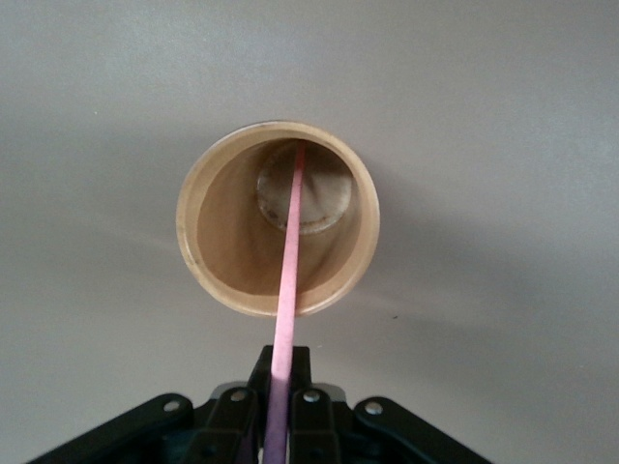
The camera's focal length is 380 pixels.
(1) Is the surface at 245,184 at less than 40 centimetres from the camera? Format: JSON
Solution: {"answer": true}
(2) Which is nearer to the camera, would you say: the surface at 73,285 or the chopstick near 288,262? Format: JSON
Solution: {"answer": "chopstick near 288,262"}
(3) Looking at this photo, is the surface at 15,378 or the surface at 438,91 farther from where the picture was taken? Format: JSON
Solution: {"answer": "surface at 15,378"}
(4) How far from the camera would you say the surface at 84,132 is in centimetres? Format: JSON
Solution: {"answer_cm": 27.4}
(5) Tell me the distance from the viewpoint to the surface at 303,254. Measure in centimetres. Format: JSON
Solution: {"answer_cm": 24.0}
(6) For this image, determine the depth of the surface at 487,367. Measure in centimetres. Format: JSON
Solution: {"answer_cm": 30.0}
